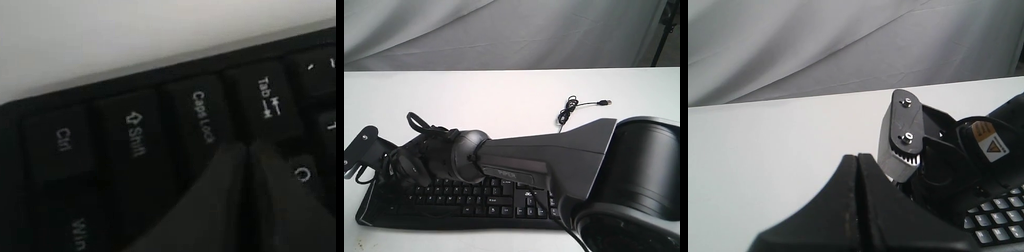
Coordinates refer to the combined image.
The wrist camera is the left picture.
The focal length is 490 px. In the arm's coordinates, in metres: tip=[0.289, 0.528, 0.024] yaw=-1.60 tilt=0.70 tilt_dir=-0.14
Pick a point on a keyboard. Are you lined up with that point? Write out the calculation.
Keyboard: pixel (132, 134)
Spot straight below the gripper: (235, 209)
Error right in the image ≈ -0.031 m
Error up in the image ≈ 0.018 m
Image right, in the arm's axes = (cos(yaw), sin(yaw)) = (cos(-1.60), sin(-1.60)) = (-0.029, -1.000)
Image up, in the arm's axes = (-sin(yaw), cos(yaw)) = (1.000, -0.029)
Move = error right * image right + error up * image up = -0.031 * (-0.029, -1.000) + 0.018 * (1.000, -0.029) = (0.019, 0.030) m
New position = tip + move = (0.289, 0.528) + (0.019, 0.030) = (0.308, 0.558) m
Length of the move = sqrt(0.019^2 + 0.030^2) = 0.036 m
Lined up (within 0.02 m)? 0.036 >= 0.02, so no
